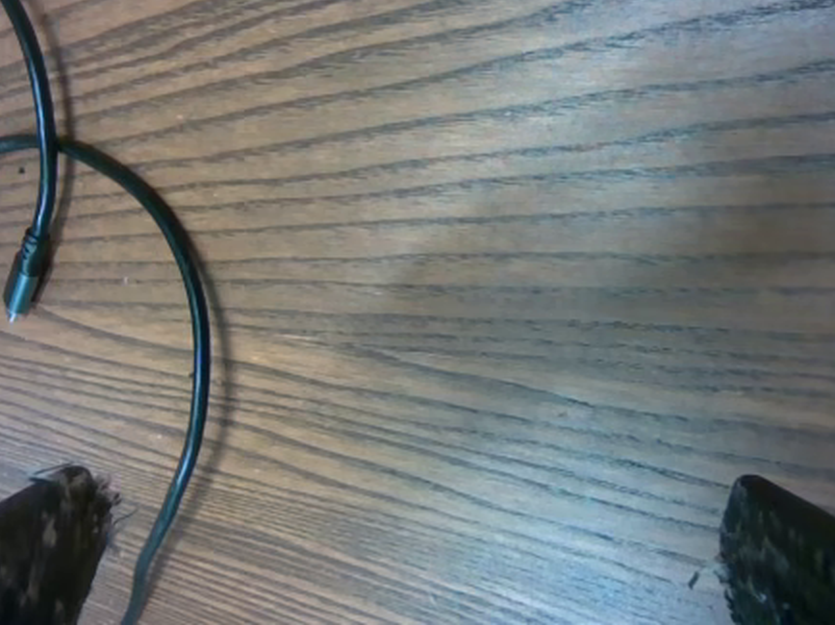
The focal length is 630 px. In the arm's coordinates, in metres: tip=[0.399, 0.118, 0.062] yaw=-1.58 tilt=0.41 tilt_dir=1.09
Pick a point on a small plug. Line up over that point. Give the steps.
Small plug: at (33, 256)
Where the gripper would land: (525, 351)
Error right in the image ≈ -0.174 m
Error up in the image ≈ 0.009 m
Image right, in the arm's axes = (cos(yaw), sin(yaw)) = (cos(-1.58), sin(-1.58)) = (-0.009, -1.000)
Image up, in the arm's axes = (-sin(yaw), cos(yaw)) = (1.000, -0.009)
Move = error right × image right + error up × image up = -0.174 × (-0.009, -1.000) + 0.009 × (1.000, -0.009) = (0.011, 0.174) m
New position = tip + move = (0.399, 0.118) + (0.011, 0.174) = (0.410, 0.292) m
Distance to move = √(0.011² + 0.174²) = 0.174 m
Lined up before moving (within 0.02 m)? 0.174 ≥ 0.02, so no
